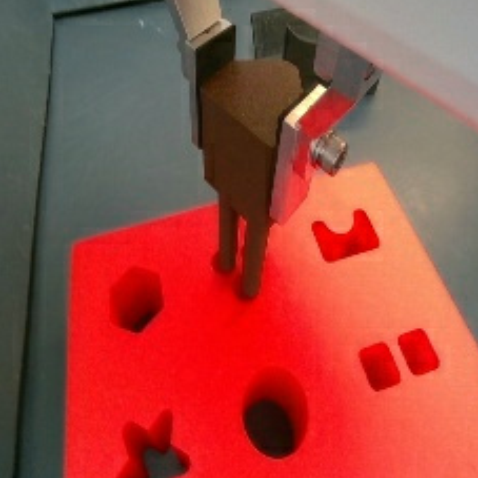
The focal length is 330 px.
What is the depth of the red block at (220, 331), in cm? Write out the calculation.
Actual size ≈ 23.5 cm
Opposite edges: (70, 331), (468, 331)
Size in the image = 468 - 70 = 398 px
Depth = focal length * actual size / size in the image = 330 * 23.5 / 398 = 19.5 cm
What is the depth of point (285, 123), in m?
0.106
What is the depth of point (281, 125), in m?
0.109
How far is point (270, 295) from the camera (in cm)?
20.5
